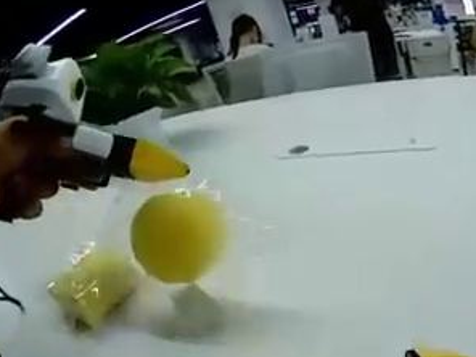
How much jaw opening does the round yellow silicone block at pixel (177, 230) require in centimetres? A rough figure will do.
8 cm
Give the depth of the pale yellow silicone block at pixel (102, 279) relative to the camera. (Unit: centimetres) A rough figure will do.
35 cm
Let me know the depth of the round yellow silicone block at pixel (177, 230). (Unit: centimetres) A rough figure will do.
27 cm
